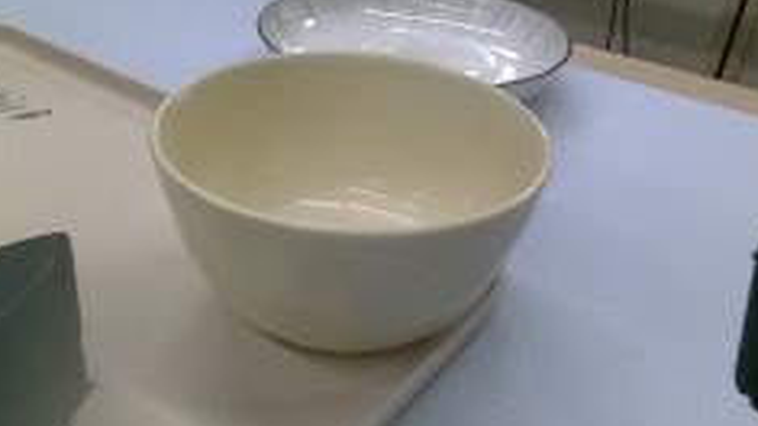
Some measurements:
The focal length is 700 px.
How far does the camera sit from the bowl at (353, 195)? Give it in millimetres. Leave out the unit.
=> 292
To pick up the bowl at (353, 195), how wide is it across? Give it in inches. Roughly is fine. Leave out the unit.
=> 4
